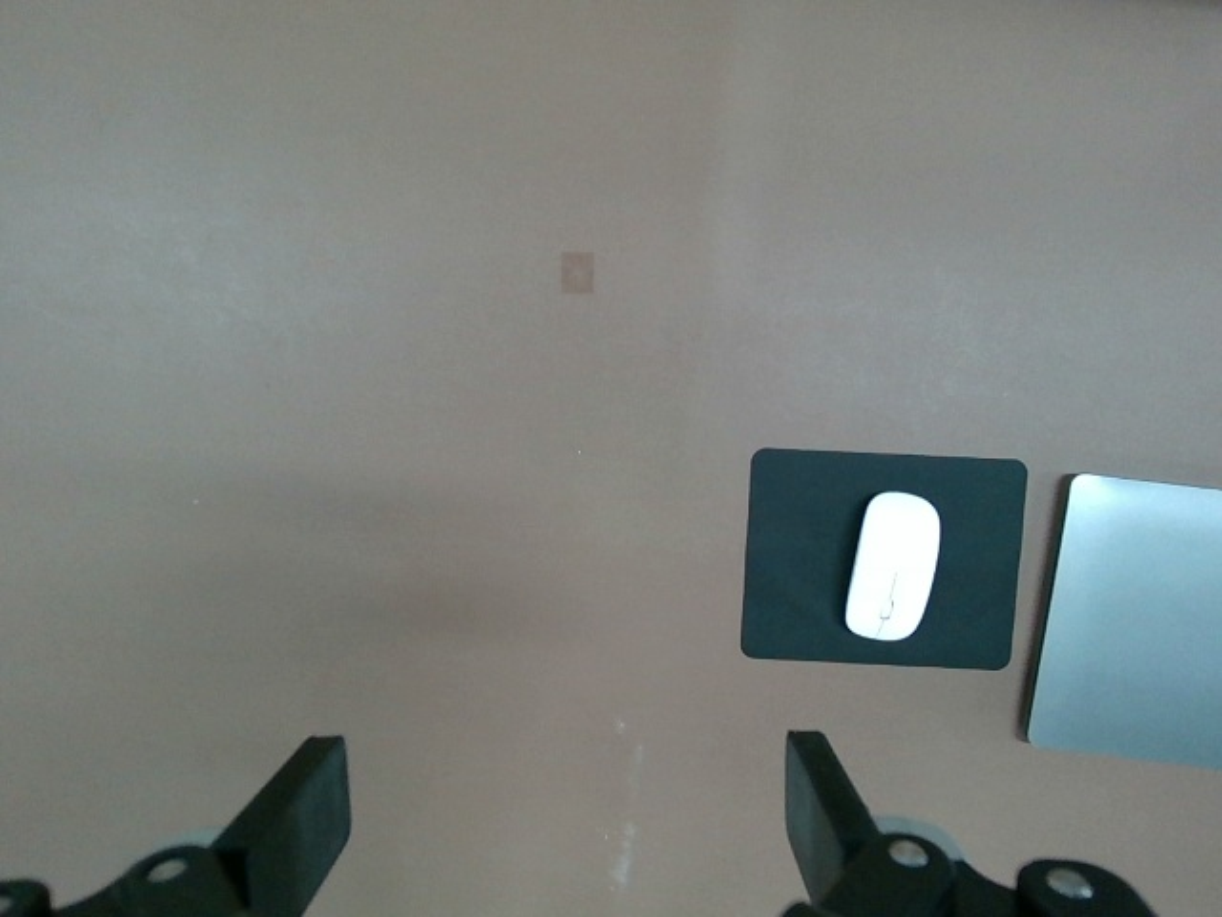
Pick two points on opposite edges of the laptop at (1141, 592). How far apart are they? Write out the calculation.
Physical span ≈ 21.4 cm
Edges: (1122, 757), (1155, 482)
Span in pixels = √((1155 - 1122)² + (757 - 482)²) = 277 px
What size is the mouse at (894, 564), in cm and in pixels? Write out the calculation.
Physical span ≈ 11.3 cm
Edges: (880, 639), (909, 493)
Span in pixels = √((909 - 880)² + (639 - 493)²) = 149 px
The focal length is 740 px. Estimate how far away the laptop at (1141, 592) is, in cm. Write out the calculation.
Distance from the camera = focal length × physical span / span in pixels = 740 × 21.4 / 277 = 57.2 cm
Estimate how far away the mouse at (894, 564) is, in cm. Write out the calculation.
Distance from the camera = focal length × physical span / span in pixels = 740 × 11.3 / 149 = 56.1 cm
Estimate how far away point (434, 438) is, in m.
0.566
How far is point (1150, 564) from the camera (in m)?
0.553
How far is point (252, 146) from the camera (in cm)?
55.1
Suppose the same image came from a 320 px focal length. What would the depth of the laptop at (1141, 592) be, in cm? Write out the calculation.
Distance from the camera = focal length × physical span / span in pixels = 320 × 21.4 / 277 = 24.7 cm
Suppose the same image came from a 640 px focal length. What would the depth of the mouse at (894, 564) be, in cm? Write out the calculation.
Distance from the camera = focal length × physical span / span in pixels = 640 × 11.3 / 149 = 48.5 cm
